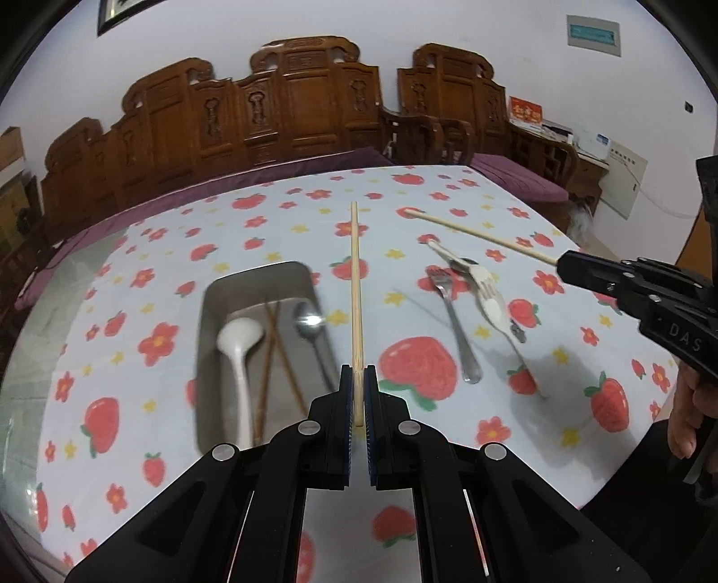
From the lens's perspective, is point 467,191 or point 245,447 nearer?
point 245,447

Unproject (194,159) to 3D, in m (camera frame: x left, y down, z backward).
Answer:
(0.778, -0.691, -1.005)

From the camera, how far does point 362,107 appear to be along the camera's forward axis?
1.082m

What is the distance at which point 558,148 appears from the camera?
0.944 meters

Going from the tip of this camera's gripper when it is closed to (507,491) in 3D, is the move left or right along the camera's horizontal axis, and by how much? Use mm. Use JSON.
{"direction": "right", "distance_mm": 38}

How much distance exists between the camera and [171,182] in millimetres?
1016

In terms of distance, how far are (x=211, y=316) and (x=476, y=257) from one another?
37.2 cm

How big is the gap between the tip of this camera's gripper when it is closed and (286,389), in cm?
14.3

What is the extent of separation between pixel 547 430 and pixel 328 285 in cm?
30.5

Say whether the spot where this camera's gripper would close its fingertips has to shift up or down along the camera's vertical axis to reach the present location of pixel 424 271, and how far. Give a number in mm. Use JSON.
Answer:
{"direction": "up", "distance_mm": 81}

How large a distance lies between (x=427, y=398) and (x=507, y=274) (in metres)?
0.238

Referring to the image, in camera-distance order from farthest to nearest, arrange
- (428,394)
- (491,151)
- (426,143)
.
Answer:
1. (491,151)
2. (426,143)
3. (428,394)

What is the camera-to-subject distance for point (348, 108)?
1071 mm

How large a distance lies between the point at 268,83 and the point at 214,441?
1.385 metres

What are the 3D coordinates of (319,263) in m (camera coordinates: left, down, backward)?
(0.055, -0.058, -0.383)

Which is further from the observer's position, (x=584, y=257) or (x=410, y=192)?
(x=410, y=192)

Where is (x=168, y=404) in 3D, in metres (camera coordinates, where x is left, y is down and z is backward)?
(0.201, 0.105, -0.228)

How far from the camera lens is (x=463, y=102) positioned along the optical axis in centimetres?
113.8

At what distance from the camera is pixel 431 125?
718mm

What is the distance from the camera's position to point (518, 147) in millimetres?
1198

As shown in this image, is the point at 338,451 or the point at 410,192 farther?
the point at 410,192

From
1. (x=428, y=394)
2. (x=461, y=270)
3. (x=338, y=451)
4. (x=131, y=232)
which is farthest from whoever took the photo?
(x=131, y=232)

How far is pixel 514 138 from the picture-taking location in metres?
1.204

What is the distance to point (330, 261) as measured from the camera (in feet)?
1.267

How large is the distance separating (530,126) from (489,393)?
1.846m

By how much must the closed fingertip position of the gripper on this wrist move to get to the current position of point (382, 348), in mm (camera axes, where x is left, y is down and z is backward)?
(-24, 10, -151)

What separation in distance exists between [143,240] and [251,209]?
0.915 feet
